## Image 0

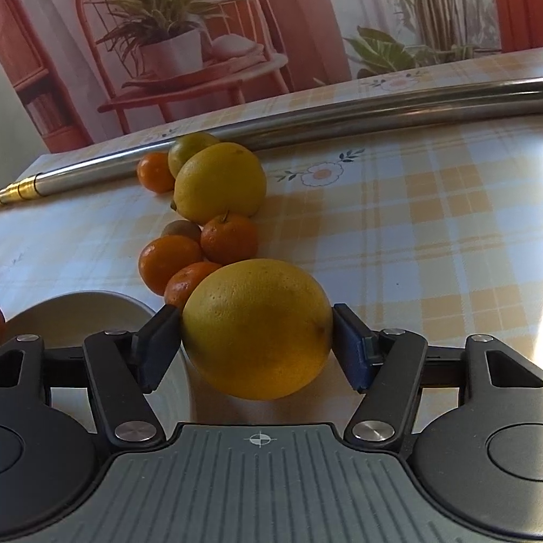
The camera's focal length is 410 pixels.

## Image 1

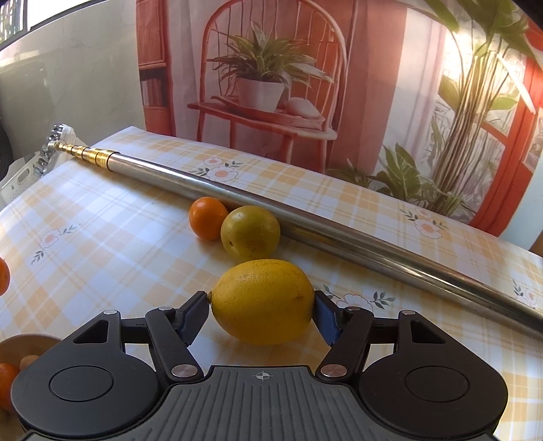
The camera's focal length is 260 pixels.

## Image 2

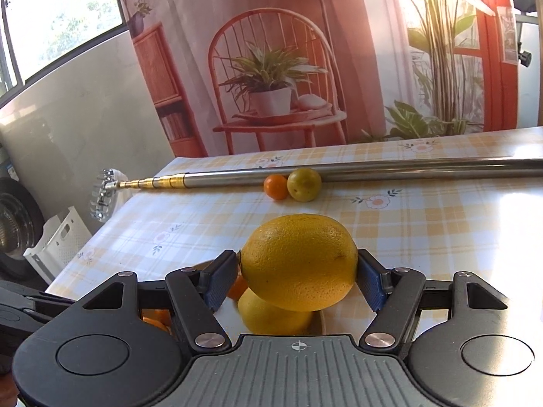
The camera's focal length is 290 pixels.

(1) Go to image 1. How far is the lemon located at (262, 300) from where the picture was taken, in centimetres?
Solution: About 11.9 cm.
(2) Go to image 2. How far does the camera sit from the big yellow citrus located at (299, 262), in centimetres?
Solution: About 12.0 cm.
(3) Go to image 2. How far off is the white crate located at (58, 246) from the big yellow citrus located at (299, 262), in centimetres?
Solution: About 124.1 cm.
